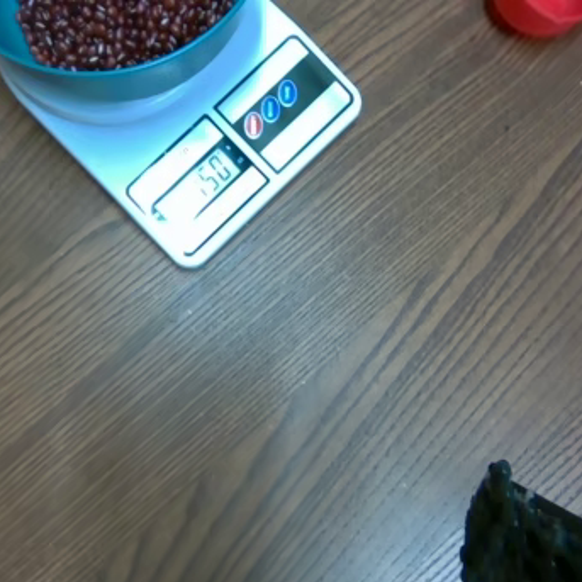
Input: How far ahead of the fingertips, along the gripper's axis, is the scale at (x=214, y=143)?
Output: 10.5 inches.
Input: For the fingers to point straight at the scale, how much horizontal and vertical travel is needed?
Output: Right by 0.0 inches, up by 0.6 inches.
